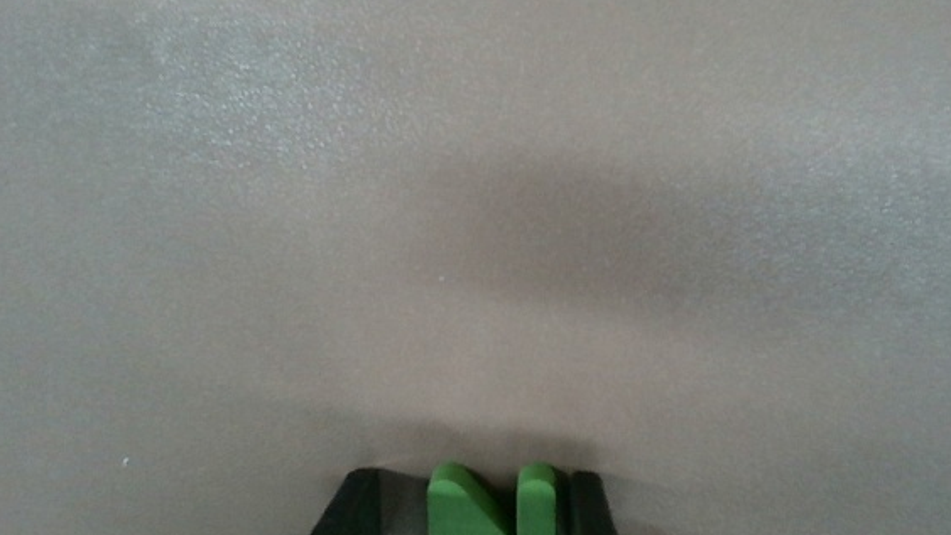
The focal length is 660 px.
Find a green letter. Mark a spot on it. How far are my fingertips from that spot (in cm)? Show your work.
Where the fingertips would meet: pixel (471, 531), depth ~ 16.4 cm
Green letter: pixel (467, 522), depth ~ 14.9 cm
Forward = object depth - fingertip depth = 14.9 - 16.4 = -1.5 cm
Right of the fingertips ~ 0.0 cm
Down from the fingertips ~ -0.8 cm
Straight-line distance = sqrt(forward**2 + right**2 + down**2) = sqrt((-1.5)**2 + 0.0**2 + (-0.8)**2) = 1.7 cm
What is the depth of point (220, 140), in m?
0.142
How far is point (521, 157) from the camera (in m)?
0.141
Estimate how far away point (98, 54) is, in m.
0.139
